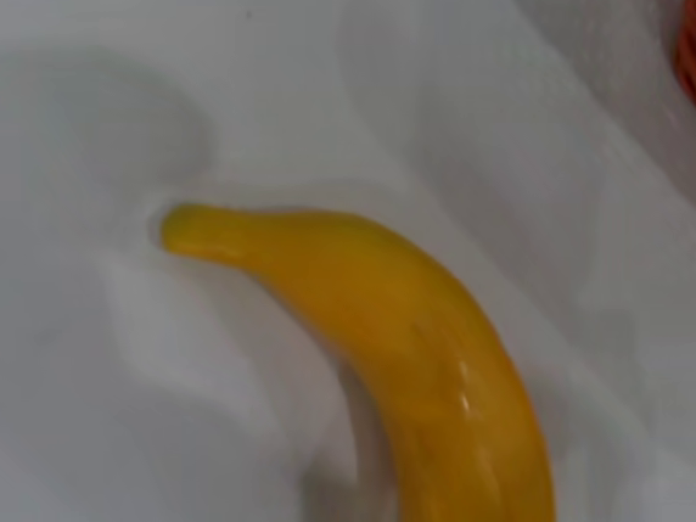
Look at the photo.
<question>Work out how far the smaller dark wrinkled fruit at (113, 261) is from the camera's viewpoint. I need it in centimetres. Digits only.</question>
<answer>not found</answer>
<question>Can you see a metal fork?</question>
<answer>no</answer>
